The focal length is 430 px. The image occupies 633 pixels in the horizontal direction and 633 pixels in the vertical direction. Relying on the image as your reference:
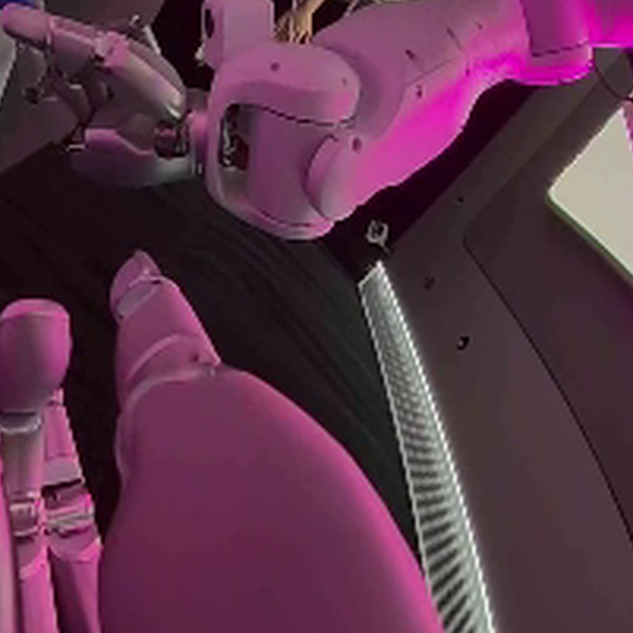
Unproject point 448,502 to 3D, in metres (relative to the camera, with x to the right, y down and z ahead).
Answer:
(0.578, 0.572, 1.732)

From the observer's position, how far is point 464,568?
150.6 centimetres

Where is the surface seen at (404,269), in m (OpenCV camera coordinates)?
(0.618, -0.265, 3.075)

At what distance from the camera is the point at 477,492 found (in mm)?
1710

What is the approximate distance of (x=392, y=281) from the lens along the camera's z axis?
3118 millimetres

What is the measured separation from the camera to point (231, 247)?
66.28 inches

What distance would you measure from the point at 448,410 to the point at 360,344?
1.880 ft

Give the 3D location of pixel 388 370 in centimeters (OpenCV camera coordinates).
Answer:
(42.0, 23.2, 252.4)

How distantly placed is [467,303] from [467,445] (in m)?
0.755

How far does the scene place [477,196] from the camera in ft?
9.749

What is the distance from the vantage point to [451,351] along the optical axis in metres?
2.310

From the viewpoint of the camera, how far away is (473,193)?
3015 millimetres

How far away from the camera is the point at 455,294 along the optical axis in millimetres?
2567

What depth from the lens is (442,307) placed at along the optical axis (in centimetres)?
258.1
